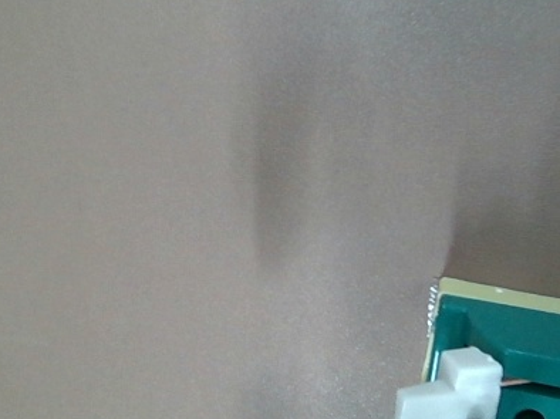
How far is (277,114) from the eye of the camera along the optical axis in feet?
0.65

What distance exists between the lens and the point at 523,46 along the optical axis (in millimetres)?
168

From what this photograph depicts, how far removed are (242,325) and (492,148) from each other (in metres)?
0.12

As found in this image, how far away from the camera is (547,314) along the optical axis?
16.2cm

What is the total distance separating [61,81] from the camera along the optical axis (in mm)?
222

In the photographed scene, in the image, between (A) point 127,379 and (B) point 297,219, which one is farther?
(A) point 127,379

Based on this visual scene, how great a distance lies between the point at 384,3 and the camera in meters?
0.18

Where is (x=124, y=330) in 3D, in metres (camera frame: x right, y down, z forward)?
(-0.065, 0.051, 0.237)

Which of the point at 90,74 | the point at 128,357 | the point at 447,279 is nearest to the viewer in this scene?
the point at 447,279

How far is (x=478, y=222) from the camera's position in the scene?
18.2 cm

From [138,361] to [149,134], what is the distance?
9.7 cm

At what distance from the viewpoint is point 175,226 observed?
0.22 metres

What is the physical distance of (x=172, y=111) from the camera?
21.0 centimetres

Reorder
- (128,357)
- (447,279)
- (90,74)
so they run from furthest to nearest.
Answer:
(128,357)
(90,74)
(447,279)

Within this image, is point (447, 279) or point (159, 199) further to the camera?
point (159, 199)

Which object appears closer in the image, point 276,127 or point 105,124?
point 276,127

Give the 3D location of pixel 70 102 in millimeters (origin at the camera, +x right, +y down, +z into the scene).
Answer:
(-80, -41, 223)

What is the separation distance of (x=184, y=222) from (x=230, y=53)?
6.6cm

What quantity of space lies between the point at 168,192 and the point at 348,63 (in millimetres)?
85

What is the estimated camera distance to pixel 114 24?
210 mm

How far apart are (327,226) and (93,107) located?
10.1 centimetres

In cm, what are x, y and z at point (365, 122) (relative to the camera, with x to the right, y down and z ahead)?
(3.0, -3.0, 18.8)

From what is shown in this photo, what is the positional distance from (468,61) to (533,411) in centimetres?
10.9
